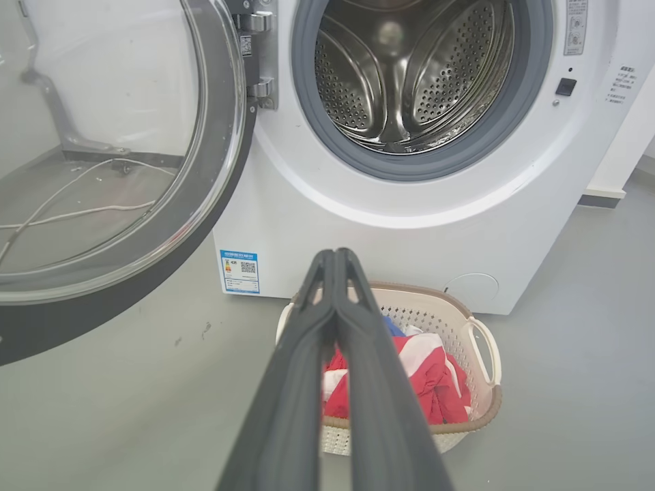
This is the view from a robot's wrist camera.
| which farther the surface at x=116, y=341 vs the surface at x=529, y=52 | the surface at x=116, y=341 |
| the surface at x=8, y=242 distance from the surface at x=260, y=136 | 317 mm |
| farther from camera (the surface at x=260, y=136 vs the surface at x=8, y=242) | the surface at x=260, y=136 |
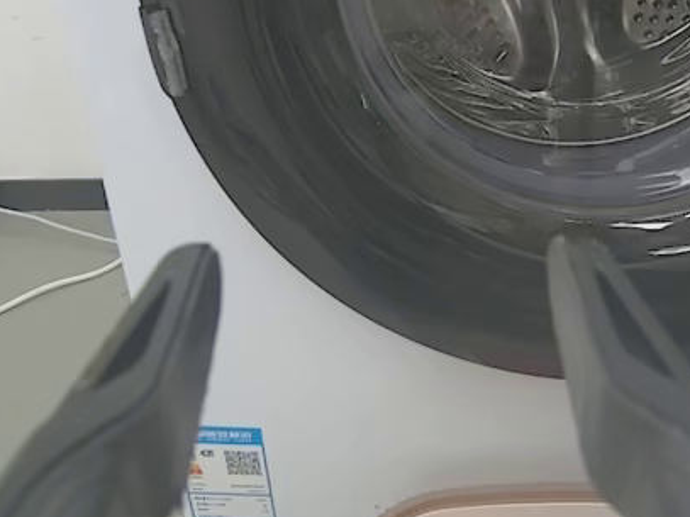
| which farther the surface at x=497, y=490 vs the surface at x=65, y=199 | the surface at x=65, y=199 |
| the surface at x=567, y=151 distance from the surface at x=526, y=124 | 33 mm |
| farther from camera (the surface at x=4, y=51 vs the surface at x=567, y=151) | the surface at x=4, y=51 |
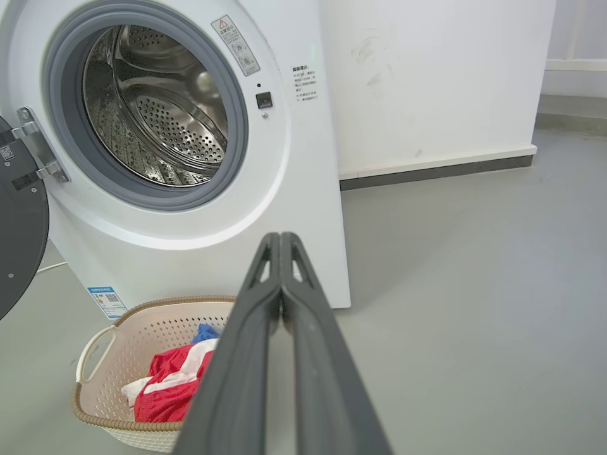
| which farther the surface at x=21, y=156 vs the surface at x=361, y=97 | the surface at x=361, y=97 |
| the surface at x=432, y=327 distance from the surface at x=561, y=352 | 216 mm |
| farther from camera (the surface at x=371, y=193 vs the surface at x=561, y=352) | the surface at x=371, y=193 |
